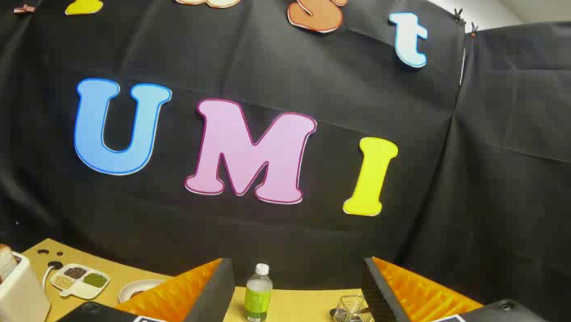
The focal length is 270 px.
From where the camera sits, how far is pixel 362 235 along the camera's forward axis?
83.9cm

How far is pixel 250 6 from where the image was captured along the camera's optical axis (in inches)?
27.56

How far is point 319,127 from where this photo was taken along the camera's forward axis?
77.3 centimetres

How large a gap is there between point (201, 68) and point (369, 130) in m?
0.55

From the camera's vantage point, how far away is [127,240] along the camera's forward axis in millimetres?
692

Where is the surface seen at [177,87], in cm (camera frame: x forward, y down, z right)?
(68.5, -23.5, -30.7)

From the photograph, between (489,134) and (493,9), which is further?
(493,9)

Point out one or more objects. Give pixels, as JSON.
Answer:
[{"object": "white divided dish", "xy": [81, 280]}, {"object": "small wire basket", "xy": [352, 315]}, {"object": "round white plate", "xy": [139, 287]}, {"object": "boxy cream toaster", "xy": [15, 297]}, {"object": "slice", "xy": [3, 261]}, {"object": "clear plastic bottle", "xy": [258, 294]}]

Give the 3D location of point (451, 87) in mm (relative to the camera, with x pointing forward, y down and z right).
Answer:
(838, -318, 625)

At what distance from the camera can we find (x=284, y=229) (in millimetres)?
783

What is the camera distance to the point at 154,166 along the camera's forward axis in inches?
27.23

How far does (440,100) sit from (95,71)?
1.18 metres

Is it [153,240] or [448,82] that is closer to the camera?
[153,240]

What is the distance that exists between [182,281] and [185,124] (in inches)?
25.72

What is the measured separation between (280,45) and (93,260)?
955mm

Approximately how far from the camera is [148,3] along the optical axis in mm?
633

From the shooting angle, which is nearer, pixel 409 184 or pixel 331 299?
pixel 331 299

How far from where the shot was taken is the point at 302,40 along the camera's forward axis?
2.439 feet
